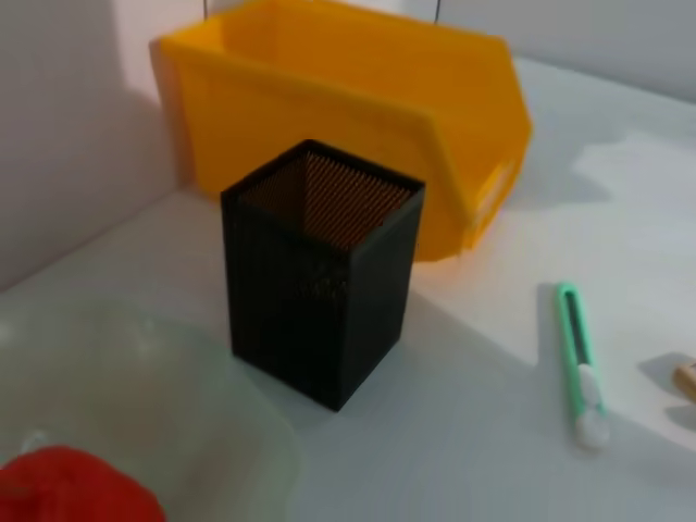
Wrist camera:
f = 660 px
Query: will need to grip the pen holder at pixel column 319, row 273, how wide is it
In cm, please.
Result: roughly 10.1 centimeters
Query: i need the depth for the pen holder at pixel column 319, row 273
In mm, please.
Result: roughly 295 millimeters
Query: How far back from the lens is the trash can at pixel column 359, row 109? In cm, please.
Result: roughly 38.0 centimeters
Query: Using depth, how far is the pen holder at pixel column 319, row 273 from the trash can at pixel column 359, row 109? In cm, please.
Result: roughly 12.8 centimeters
